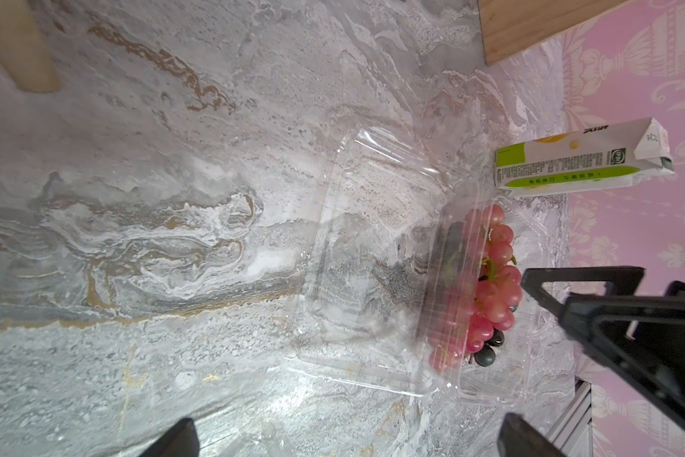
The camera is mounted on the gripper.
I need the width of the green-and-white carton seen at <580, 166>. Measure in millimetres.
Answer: 54 mm.
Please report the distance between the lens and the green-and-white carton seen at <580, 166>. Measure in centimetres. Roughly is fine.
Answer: 29 cm.
